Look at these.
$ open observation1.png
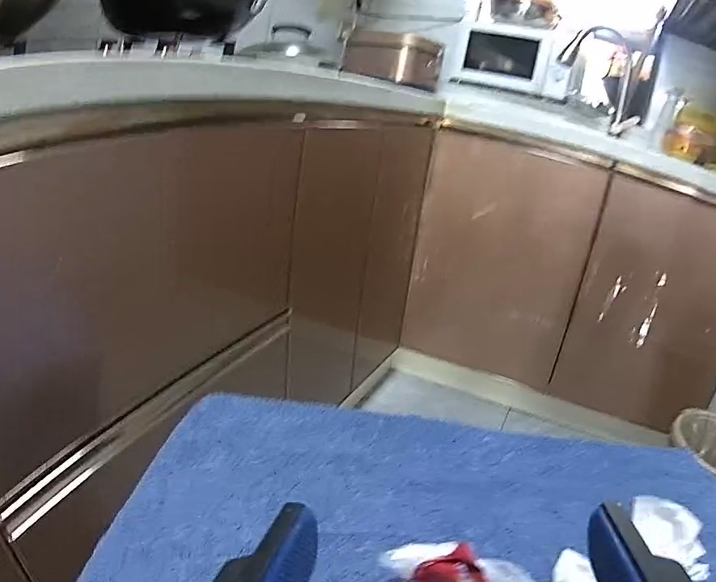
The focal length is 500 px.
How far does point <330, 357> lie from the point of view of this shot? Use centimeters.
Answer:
103.7
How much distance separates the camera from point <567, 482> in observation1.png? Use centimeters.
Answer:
41.9
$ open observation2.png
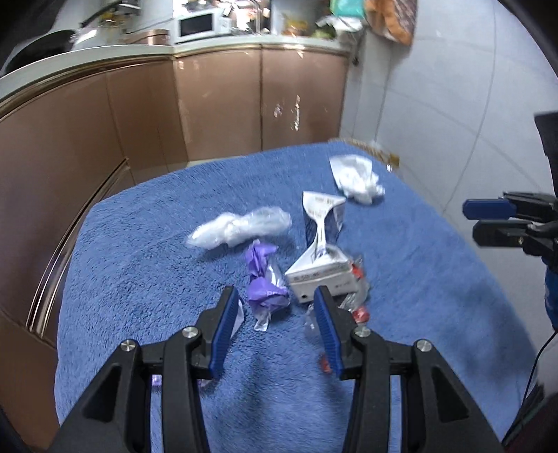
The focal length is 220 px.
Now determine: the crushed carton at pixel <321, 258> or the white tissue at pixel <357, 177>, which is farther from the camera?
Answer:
white tissue
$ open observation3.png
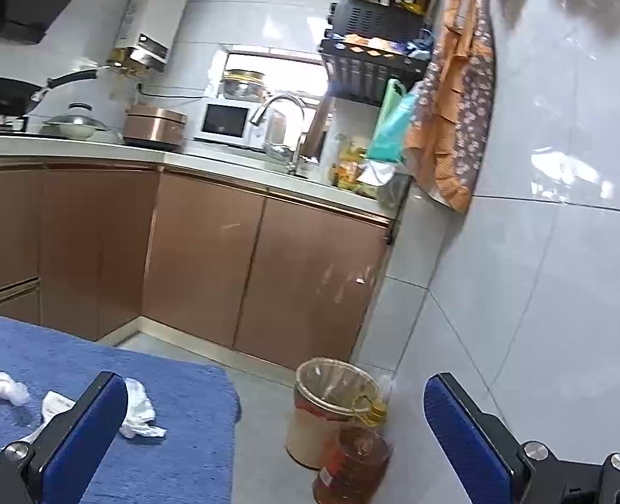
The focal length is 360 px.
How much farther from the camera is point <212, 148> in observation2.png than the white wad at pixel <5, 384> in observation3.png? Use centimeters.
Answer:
84.1
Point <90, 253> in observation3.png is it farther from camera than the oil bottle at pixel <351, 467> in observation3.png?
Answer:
yes
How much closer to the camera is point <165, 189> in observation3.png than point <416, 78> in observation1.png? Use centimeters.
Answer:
20.6
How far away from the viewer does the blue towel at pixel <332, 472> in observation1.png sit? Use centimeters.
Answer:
41.9
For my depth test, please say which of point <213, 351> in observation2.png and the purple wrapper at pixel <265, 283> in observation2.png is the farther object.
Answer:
purple wrapper at pixel <265, 283> in observation2.png
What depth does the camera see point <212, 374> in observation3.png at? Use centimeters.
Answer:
55.7
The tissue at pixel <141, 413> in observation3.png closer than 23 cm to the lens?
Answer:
no
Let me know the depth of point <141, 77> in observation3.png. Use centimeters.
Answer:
167.9
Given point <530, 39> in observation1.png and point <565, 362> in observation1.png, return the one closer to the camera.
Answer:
point <565, 362> in observation1.png
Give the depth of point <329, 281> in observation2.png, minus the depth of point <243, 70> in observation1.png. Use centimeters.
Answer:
-38.2
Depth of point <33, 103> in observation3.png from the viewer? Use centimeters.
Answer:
75.7
